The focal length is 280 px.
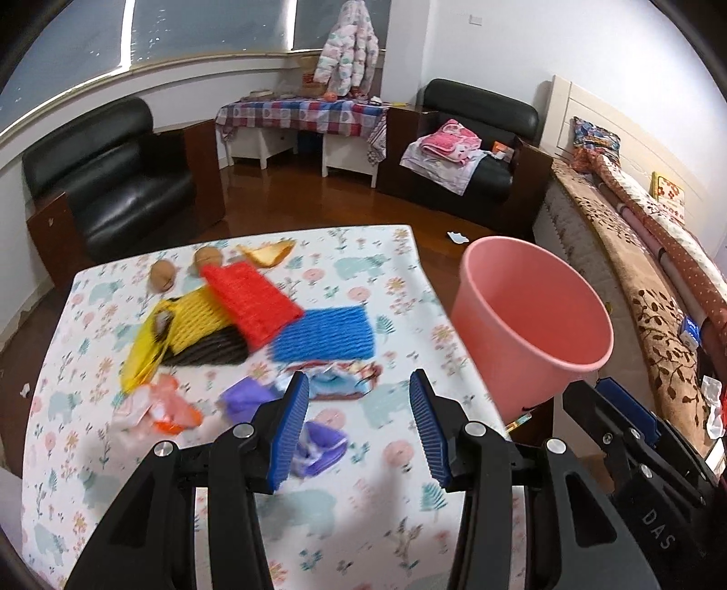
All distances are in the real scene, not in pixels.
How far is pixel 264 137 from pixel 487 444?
84.38 inches

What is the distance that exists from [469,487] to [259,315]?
0.195 m

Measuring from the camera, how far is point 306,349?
233 millimetres

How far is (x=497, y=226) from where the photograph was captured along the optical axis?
1375 millimetres

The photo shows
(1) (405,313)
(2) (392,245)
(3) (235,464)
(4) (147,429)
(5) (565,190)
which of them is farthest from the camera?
(5) (565,190)

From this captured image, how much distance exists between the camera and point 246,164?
189.4 cm

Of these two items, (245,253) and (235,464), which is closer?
(235,464)

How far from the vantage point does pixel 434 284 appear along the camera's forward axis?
106.7cm

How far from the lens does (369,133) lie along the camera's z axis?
1.364m

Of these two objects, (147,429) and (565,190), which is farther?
(565,190)

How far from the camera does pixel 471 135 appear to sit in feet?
4.296

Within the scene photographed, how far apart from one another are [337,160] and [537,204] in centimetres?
122.3

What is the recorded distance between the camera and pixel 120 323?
0.232 m

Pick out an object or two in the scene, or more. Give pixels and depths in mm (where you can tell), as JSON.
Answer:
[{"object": "orange-and-white wrapper", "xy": [170, 408], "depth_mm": 162}, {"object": "bread crust", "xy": [268, 252], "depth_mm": 316}, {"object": "bed", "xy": [636, 253]}, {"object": "red foam net", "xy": [252, 301]}, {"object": "purple wrapper", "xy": [320, 446], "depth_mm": 166}, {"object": "yellow foam net", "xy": [196, 320]}]

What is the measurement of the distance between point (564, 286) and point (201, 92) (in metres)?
2.212

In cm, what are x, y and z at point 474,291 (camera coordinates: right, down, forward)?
(11.0, -1.7, 25.9)

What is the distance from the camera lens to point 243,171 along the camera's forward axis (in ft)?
5.858

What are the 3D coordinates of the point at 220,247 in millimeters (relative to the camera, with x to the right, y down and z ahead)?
(-177, -77, 317)
